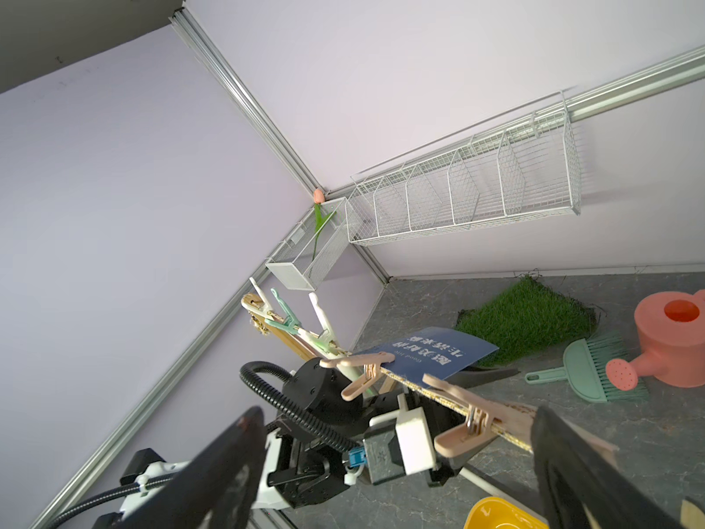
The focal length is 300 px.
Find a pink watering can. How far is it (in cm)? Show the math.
Position in the image: (677, 320)
Opposite edges: (660, 292), (664, 381)
Size in the image = √((664 − 660)² + (381 − 292)²) = 89 px
Physical size ≈ 13.7 cm
Depth = focal length × physical size / size in the image = 300 × 13.7 / 89 = 46.2 cm
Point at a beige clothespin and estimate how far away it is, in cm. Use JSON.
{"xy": [371, 360], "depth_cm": 27.0}
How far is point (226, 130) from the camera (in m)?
0.835
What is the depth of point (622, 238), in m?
0.632
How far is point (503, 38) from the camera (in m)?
0.478
